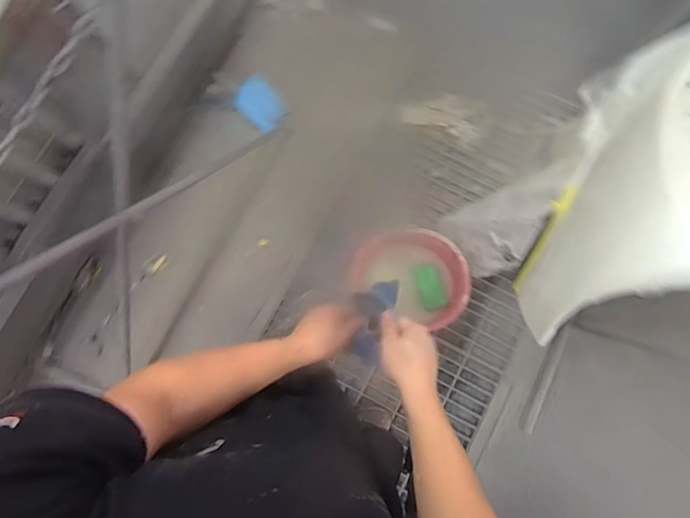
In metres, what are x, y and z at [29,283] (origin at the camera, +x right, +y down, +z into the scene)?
(-0.945, 0.073, 1.337)

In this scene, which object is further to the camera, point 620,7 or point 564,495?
point 564,495

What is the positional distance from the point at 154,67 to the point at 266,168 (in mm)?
476

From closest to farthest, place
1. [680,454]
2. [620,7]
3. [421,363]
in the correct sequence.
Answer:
[421,363], [620,7], [680,454]

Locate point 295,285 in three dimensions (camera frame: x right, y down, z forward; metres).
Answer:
(-0.176, 0.093, 1.604)

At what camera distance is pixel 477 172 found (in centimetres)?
168.9

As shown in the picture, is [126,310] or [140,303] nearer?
[126,310]

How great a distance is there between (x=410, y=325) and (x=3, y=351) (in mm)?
1450

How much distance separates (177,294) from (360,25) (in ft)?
3.907

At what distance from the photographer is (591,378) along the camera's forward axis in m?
1.462

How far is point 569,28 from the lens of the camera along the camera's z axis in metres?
1.325

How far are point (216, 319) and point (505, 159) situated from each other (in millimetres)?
1191

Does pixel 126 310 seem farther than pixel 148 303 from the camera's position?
No

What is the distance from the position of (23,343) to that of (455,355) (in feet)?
4.824

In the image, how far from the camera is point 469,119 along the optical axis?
1685mm

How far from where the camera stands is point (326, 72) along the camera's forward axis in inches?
69.93

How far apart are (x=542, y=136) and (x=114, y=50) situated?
129.8 cm

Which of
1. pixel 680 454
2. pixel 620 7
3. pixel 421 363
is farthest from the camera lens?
pixel 680 454

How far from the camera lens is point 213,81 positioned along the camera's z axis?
166.7cm

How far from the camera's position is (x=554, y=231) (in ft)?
3.055

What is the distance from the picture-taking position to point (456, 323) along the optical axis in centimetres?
158.4

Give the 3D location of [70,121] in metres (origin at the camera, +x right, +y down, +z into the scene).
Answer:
(-0.708, -0.355, 1.150)

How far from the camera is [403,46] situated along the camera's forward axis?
164.8 centimetres
